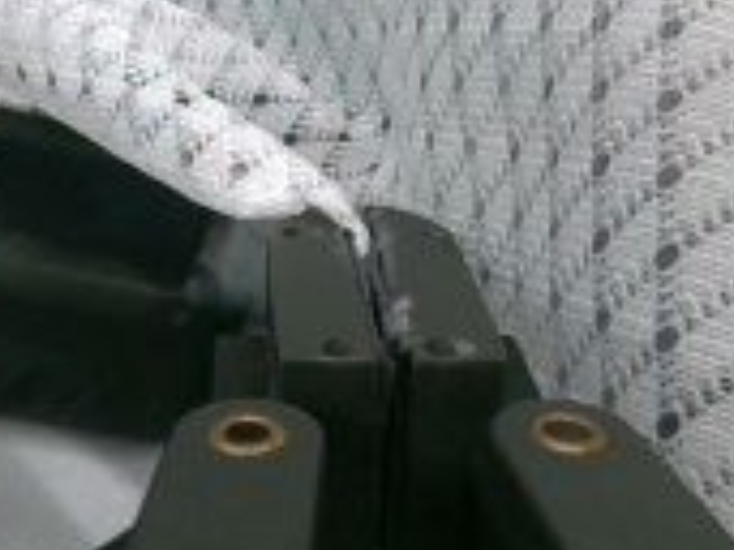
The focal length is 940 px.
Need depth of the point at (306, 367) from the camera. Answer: Around 8.1cm
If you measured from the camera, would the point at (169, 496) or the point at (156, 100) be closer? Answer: The point at (169, 496)
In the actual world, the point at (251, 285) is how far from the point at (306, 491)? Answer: Around 6.0cm
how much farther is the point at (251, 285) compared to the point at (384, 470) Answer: Around 3.8cm
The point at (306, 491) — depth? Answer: Around 6.6cm
